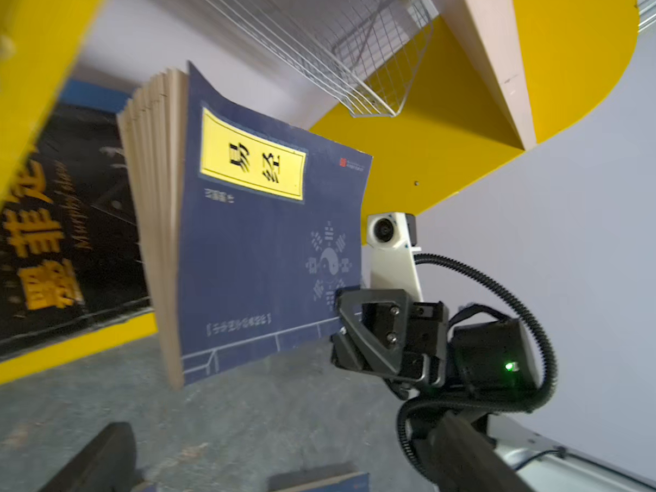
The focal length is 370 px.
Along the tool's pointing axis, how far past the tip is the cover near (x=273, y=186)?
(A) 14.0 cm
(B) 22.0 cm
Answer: (A) 14.0 cm
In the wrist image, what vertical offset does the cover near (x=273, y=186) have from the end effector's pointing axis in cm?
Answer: Up by 1.6 cm.
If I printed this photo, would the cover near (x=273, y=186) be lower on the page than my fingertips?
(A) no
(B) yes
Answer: (A) no
